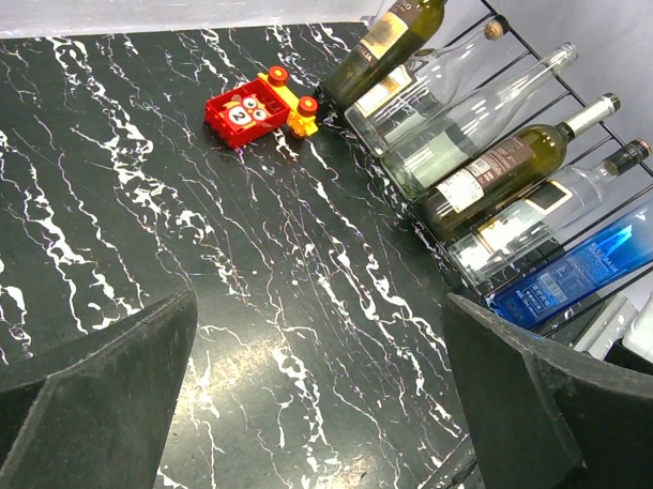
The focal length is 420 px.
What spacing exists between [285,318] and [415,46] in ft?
1.456

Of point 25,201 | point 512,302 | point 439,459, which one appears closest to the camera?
point 25,201

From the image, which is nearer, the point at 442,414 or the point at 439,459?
the point at 439,459

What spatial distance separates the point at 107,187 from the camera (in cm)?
46.2

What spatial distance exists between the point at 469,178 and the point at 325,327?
0.922 ft

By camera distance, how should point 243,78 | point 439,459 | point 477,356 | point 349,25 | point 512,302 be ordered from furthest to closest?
point 349,25
point 243,78
point 512,302
point 439,459
point 477,356

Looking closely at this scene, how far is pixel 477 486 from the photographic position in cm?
45.5

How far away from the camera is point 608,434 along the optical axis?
0.064 meters

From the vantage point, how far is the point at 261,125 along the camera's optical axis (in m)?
0.575

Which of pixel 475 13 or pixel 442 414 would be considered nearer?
pixel 442 414

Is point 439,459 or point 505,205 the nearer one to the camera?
point 439,459

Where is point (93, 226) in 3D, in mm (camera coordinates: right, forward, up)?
(-243, 434, 19)

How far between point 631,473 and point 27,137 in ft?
1.854

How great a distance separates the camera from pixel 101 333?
100 mm

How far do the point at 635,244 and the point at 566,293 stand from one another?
94mm

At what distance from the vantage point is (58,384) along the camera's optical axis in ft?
0.230

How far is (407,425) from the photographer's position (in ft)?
1.501

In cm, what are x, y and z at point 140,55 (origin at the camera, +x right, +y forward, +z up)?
(-26.2, 58.9, 26.7)

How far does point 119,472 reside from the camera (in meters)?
0.092

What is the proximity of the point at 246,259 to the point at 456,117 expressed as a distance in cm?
34.8

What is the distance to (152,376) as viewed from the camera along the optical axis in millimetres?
109

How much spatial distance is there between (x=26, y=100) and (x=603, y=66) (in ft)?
2.583

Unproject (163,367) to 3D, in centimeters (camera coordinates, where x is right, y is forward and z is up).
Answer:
(-4.6, 11.7, -3.5)
